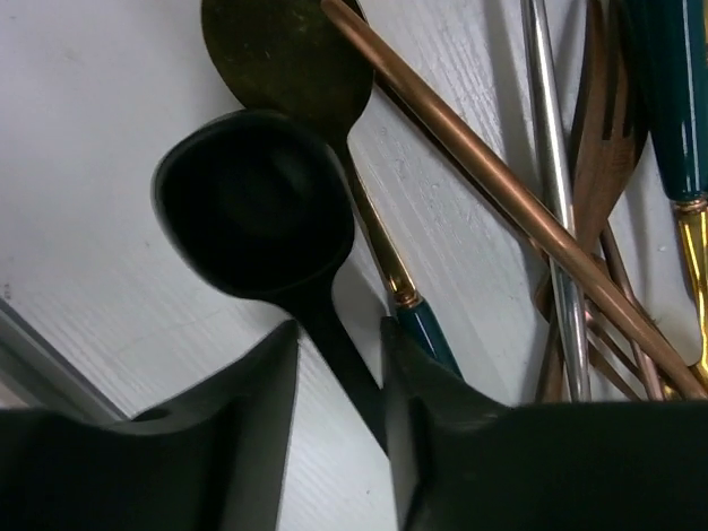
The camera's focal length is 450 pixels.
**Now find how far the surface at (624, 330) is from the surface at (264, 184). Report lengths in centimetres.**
That's roughly 11.3 centimetres.

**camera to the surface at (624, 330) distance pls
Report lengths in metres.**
The camera is 0.133 metres from the surface at (624, 330).

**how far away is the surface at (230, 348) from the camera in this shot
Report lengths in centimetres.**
Around 15.2 centimetres.

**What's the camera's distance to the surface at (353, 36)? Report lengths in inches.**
The depth is 4.1 inches.

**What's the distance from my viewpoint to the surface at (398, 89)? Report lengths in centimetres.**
11.0 centimetres from the camera.

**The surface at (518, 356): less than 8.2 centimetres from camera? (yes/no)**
No

